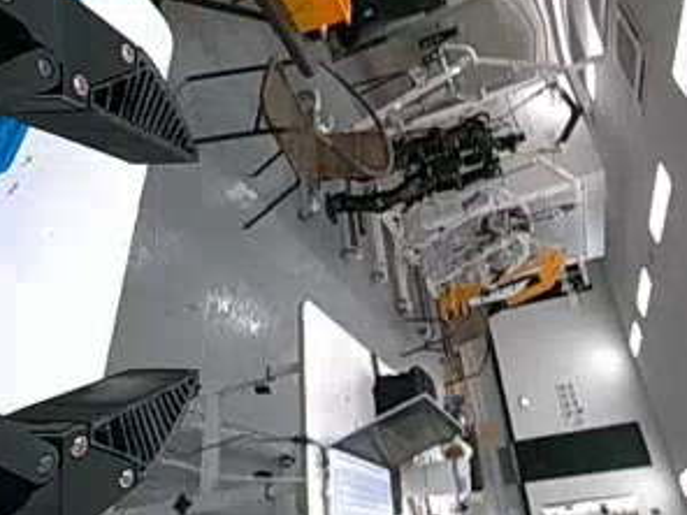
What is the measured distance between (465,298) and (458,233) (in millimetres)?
1486

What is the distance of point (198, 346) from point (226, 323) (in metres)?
0.22

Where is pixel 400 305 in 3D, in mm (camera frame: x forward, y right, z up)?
(4536, 517, -432)

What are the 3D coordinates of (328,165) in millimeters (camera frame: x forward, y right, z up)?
(2145, -62, 387)

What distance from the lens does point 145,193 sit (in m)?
1.88

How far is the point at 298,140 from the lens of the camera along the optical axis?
6.677ft

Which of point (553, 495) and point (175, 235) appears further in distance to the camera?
point (553, 495)

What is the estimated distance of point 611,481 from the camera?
8520 millimetres

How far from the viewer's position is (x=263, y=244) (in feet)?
8.47

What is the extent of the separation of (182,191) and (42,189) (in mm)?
1633

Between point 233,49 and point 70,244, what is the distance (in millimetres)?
2571

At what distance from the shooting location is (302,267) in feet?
9.63

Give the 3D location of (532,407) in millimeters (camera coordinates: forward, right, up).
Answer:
(9447, 3629, -2878)

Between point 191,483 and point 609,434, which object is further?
point 609,434

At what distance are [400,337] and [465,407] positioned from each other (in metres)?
1.40

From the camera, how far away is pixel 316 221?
3.33 meters

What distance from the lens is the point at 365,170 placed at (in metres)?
2.02

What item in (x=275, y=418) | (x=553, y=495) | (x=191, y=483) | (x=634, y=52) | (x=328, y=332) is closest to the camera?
(x=328, y=332)

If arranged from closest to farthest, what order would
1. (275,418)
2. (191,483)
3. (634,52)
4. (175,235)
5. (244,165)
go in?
(191,483), (175,235), (275,418), (244,165), (634,52)

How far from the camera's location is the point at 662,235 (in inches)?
214.30

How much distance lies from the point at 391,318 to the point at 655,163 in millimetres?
3312

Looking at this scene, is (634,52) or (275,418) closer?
(275,418)

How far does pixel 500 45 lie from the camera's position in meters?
4.83
